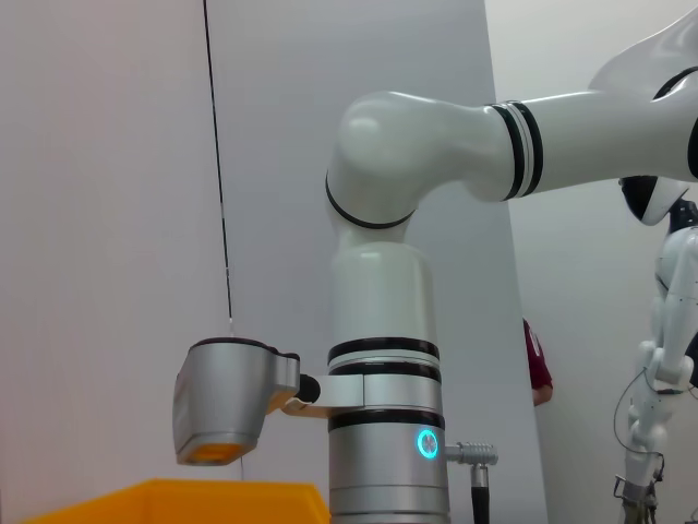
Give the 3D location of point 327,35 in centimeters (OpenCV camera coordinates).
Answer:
(-2.0, -32.1, 93.4)

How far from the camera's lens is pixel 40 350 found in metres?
0.61

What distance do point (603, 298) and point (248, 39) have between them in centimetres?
192.7

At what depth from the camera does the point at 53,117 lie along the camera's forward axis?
25.76 inches

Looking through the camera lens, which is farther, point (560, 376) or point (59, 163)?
point (560, 376)

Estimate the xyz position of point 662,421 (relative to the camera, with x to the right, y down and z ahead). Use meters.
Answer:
(0.859, 0.421, 1.799)

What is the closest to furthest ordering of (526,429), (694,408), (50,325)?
(50,325) < (526,429) < (694,408)

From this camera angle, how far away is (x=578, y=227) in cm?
251.0

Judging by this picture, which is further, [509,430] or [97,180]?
[509,430]

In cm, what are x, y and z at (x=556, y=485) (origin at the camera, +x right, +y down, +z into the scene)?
(79.7, 81.9, 249.0)

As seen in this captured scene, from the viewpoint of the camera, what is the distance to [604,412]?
246.3 centimetres

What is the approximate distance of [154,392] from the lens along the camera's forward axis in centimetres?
76.8

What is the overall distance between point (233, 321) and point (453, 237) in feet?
1.09

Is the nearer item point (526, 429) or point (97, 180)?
point (97, 180)

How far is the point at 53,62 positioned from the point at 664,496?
2373 millimetres

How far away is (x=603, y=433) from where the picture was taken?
8.075ft

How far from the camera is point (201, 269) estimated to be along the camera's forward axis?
898 millimetres

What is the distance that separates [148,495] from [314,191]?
1.534 feet

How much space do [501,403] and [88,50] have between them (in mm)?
630

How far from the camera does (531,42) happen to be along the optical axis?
7.943 feet

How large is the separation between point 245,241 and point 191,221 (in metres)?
0.10

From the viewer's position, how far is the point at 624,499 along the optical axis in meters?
1.87

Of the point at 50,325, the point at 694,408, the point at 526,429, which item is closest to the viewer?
the point at 50,325
